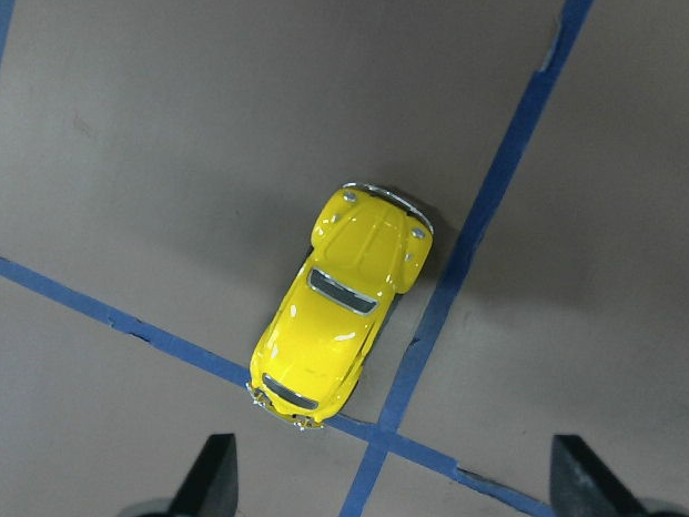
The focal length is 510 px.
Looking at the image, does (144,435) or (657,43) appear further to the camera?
(144,435)

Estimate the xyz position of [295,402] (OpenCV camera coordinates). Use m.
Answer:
(-0.020, 0.060, 0.215)

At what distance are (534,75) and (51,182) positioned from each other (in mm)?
227

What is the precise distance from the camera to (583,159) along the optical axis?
21.1cm

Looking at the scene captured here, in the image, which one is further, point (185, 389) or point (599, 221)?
point (185, 389)

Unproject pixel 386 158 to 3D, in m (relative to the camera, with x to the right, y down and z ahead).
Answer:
(0.018, -0.044, 0.224)

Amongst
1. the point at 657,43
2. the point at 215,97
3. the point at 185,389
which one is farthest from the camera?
the point at 185,389

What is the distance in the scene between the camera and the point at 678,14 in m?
0.197

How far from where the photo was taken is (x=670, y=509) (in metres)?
0.228

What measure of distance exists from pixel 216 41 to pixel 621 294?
0.678 ft

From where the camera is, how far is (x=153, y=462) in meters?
0.267

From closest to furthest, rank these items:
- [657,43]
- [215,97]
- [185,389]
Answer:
[657,43] < [215,97] < [185,389]

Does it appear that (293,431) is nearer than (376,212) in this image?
No

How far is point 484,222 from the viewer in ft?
0.726

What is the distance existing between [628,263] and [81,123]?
254 mm

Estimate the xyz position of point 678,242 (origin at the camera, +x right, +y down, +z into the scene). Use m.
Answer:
(0.137, -0.007, 0.210)

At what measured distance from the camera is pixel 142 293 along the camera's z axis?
0.253 meters

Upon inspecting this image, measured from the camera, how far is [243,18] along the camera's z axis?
0.225m

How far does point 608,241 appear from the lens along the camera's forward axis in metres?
0.214

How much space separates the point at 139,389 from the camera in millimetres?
262

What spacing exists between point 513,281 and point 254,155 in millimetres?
128

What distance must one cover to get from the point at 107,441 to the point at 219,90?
0.188 metres

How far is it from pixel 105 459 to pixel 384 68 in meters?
0.241
